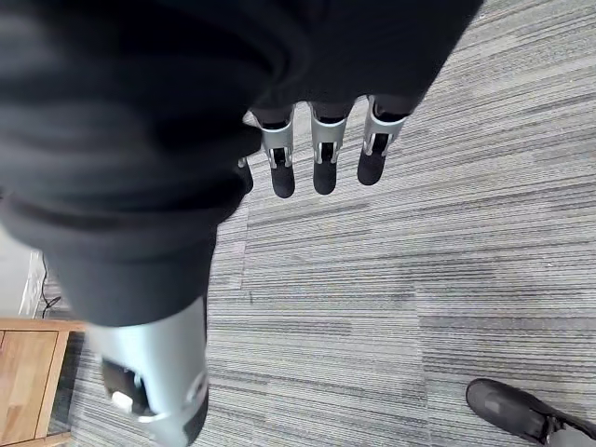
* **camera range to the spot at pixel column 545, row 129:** 20.8 in
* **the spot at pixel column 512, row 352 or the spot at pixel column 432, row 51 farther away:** The spot at pixel column 512, row 352
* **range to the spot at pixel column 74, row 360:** 43.0 in
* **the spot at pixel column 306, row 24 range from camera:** 2.2 in
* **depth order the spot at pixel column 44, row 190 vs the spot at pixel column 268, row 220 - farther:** The spot at pixel column 268, row 220
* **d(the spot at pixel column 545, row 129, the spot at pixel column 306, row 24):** 26.8 in
